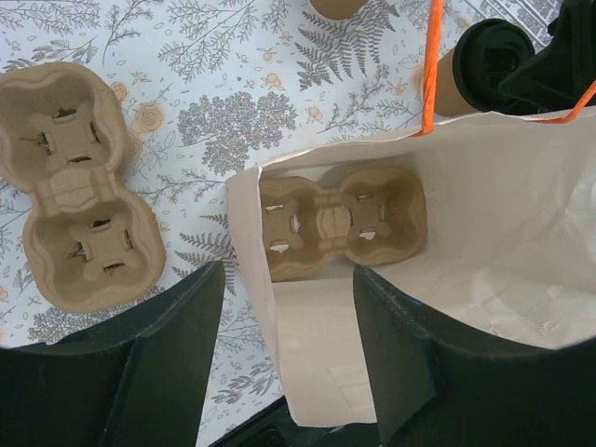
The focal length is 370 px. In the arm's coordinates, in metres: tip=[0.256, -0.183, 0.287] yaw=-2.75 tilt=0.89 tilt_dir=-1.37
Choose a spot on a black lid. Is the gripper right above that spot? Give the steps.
Black lid: pixel (494, 47)
Where the gripper would land: (235, 240)
Gap right in the image ≈ 0.237 m
Gap up in the image ≈ 0.191 m
Image right, in the arm's axes = (cos(yaw), sin(yaw)) = (cos(-2.75), sin(-2.75)) = (-0.924, -0.382)
Image up, in the arm's axes = (-sin(yaw), cos(yaw)) = (0.382, -0.924)
Move = gap right * image right + gap up * image up = 0.237 * (-0.924, -0.382) + 0.191 * (0.382, -0.924) = (-0.146, -0.267) m
Target = tip + move = (0.256, -0.183) + (-0.146, -0.267) = (0.110, -0.450) m
Distance to move = sqrt((-0.146)^2 + (-0.267)^2) = 0.304 m
Lined up (within 0.02 m)? 0.304 >= 0.02, so no
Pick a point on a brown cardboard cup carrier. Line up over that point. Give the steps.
Brown cardboard cup carrier: pixel (91, 239)
Where the gripper would land: (235, 240)
Gap right in the image ≈ -0.141 m
Gap up in the image ≈ 0.003 m
Image right, in the arm's axes = (cos(yaw), sin(yaw)) = (cos(-2.75), sin(-2.75)) = (-0.924, -0.382)
Image up, in the arm's axes = (-sin(yaw), cos(yaw)) = (0.382, -0.924)
Move = gap right * image right + gap up * image up = -0.141 * (-0.924, -0.382) + 0.003 * (0.382, -0.924) = (0.131, 0.051) m
Target = tip + move = (0.256, -0.183) + (0.131, 0.051) = (0.387, -0.132) m
Distance to move = sqrt(0.131^2 + 0.051^2) = 0.141 m
Lined up already (within 0.02 m)? 0.141 >= 0.02, so no
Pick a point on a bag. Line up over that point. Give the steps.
Bag: pixel (533, 270)
Where the gripper would land: (235, 240)
Gap right in the image ≈ 0.219 m
Gap up in the image ≈ -0.017 m
Image right, in the arm's axes = (cos(yaw), sin(yaw)) = (cos(-2.75), sin(-2.75)) = (-0.924, -0.382)
Image up, in the arm's axes = (-sin(yaw), cos(yaw)) = (0.382, -0.924)
Move = gap right * image right + gap up * image up = 0.219 * (-0.924, -0.382) + (-0.017) * (0.382, -0.924) = (-0.209, -0.068) m
Target = tip + move = (0.256, -0.183) + (-0.209, -0.068) = (0.047, -0.251) m
Distance to move = sqrt((-0.209)^2 + (-0.068)^2) = 0.220 m
Lined up already (within 0.02 m)? 0.220 >= 0.02, so no
